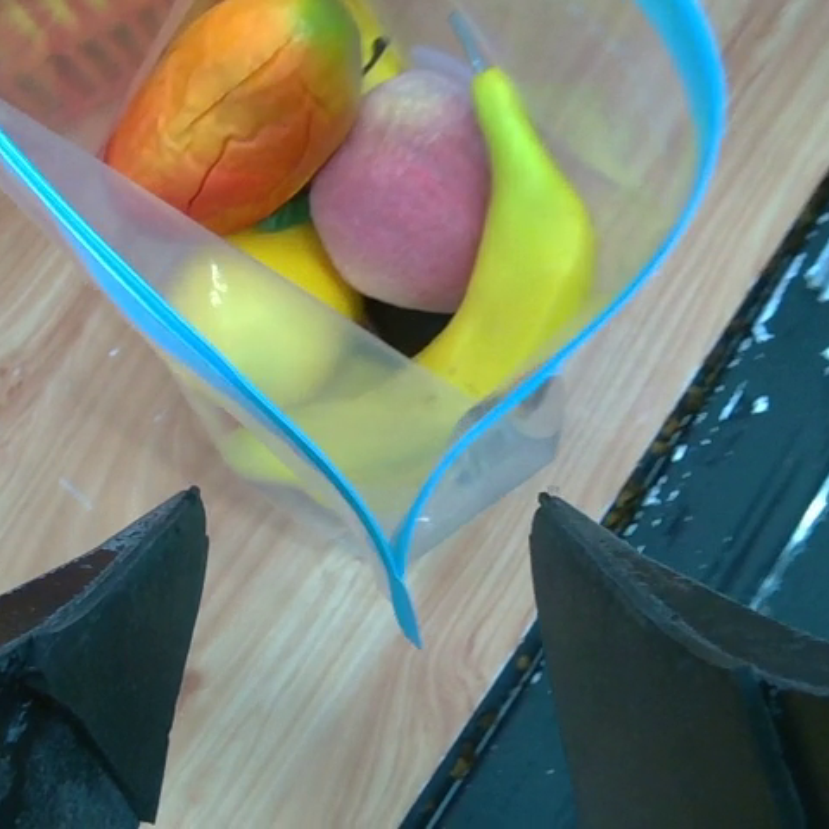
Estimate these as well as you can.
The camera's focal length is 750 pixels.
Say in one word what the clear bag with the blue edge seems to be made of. Plastic
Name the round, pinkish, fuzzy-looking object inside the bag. A toy peach
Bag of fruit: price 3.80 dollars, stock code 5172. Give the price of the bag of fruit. 3.80 dollars
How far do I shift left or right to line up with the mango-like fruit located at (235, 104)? left by 1.5 inches
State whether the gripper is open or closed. The gripper is open.
